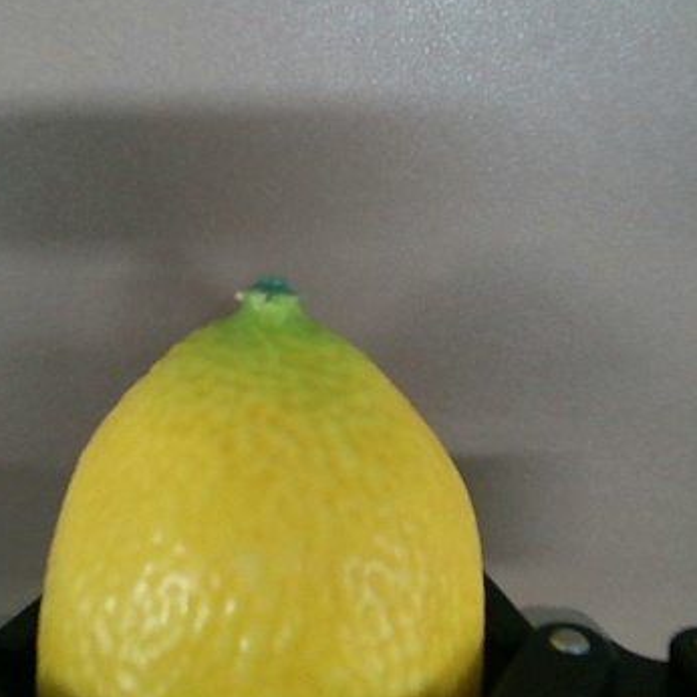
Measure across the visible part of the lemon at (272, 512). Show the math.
True size ~ 5.8 cm
Edge pixels: (61, 512), (472, 512)
Size in pixels = 472 - 61 = 411 px
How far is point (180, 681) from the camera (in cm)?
8.6
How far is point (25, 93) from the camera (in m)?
0.157
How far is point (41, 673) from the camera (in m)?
0.099
